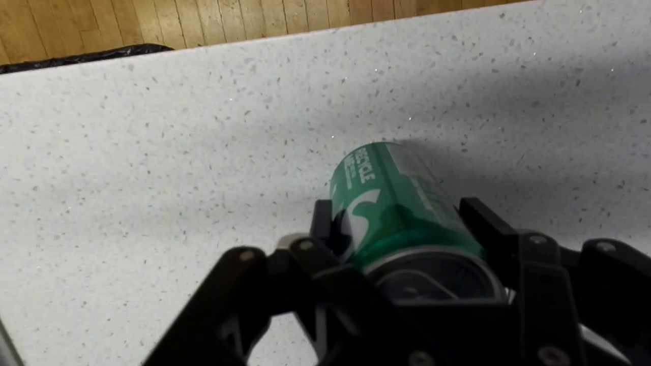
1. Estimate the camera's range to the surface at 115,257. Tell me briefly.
I'd say 26.2 cm.
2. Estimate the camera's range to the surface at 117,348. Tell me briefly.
I'd say 29.1 cm.
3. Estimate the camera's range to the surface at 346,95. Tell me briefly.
I'd say 21.6 cm.
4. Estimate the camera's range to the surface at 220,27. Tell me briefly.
I'd say 102.4 cm.
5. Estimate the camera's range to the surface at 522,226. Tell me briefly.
I'd say 24.0 cm.
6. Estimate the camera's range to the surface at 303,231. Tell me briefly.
I'd say 24.8 cm.
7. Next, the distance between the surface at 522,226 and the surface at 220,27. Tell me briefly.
About 100.0 cm apart.
